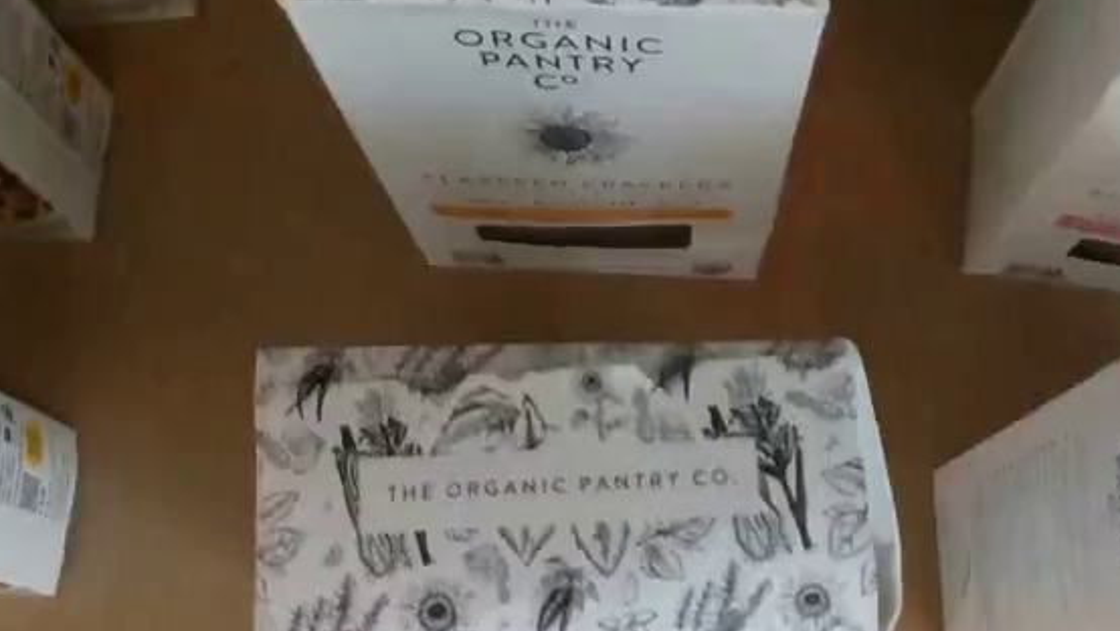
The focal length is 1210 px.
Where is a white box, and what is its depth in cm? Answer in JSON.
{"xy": [569, 83], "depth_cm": 29.7}
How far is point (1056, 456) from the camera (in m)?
0.29
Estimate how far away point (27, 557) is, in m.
0.39
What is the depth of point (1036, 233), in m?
0.39
